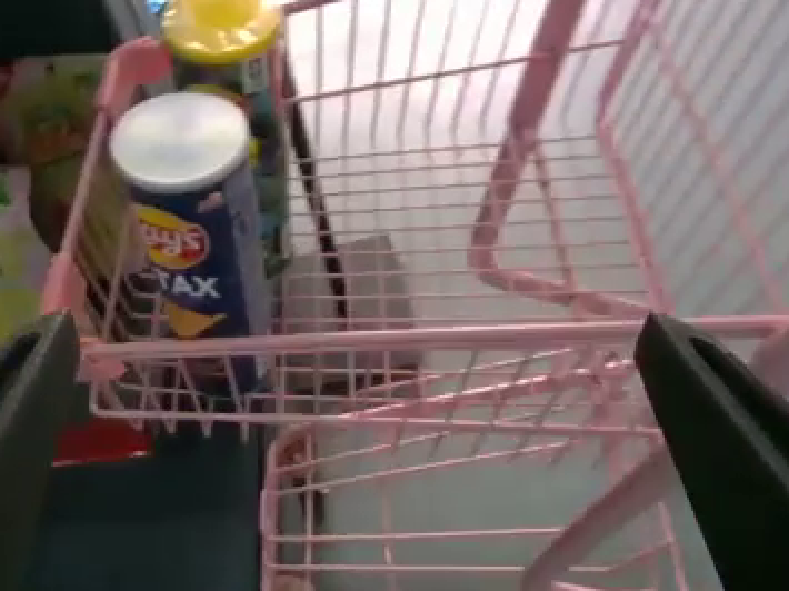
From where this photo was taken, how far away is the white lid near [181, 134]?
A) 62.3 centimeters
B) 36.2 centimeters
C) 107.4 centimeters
B
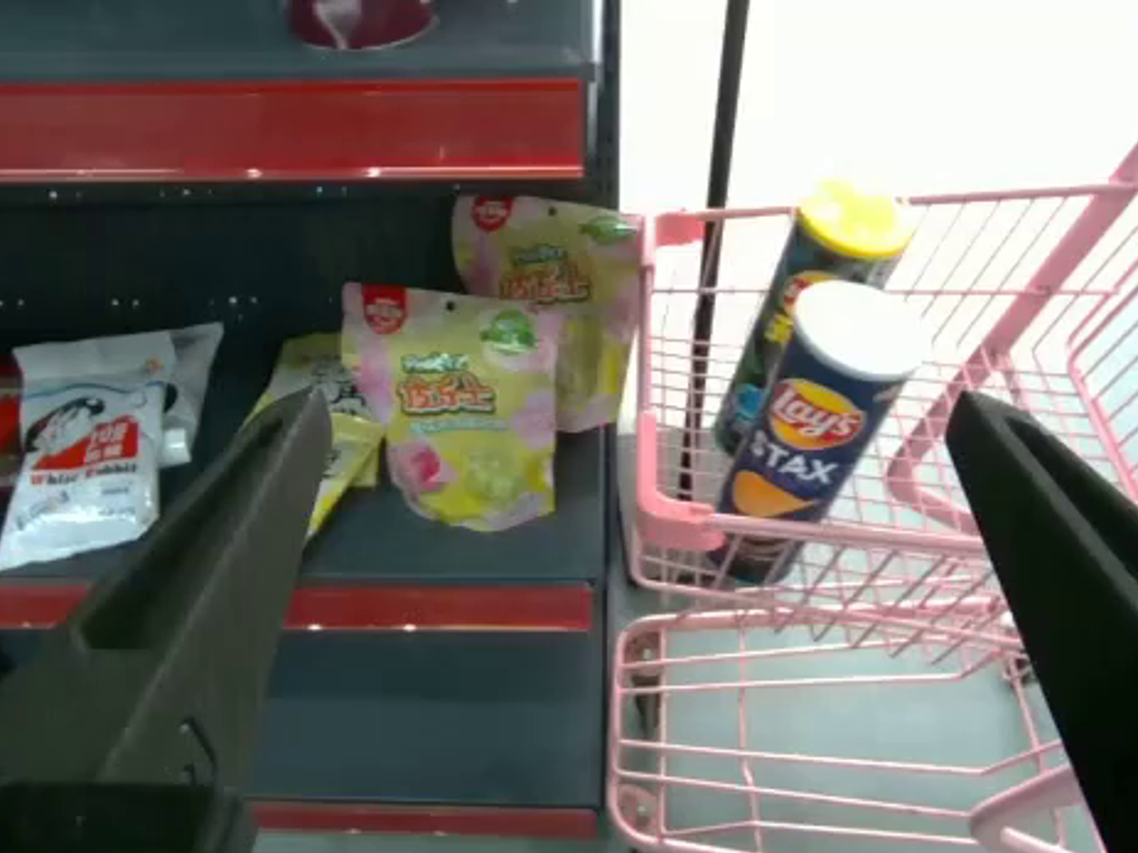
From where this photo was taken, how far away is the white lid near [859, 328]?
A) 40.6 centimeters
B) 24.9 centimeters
A
